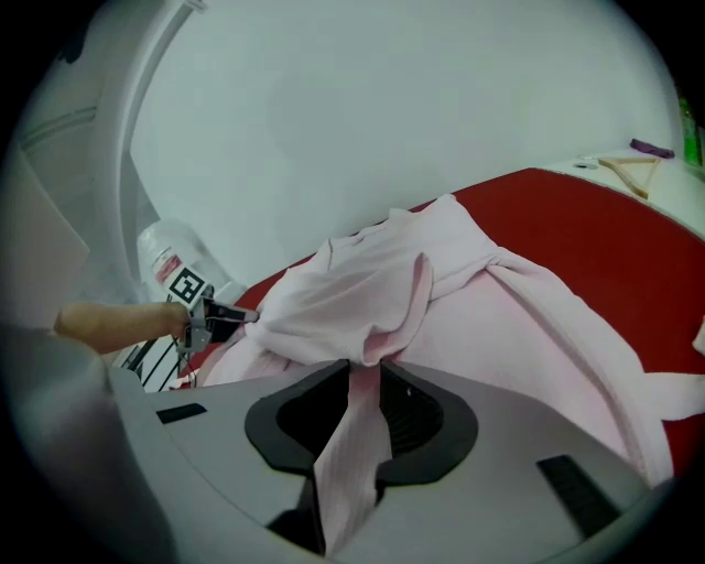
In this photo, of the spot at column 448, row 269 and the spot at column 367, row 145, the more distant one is the spot at column 367, row 145.
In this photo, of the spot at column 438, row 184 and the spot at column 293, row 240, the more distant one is the spot at column 293, row 240.
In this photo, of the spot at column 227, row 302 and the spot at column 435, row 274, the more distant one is the spot at column 227, row 302.
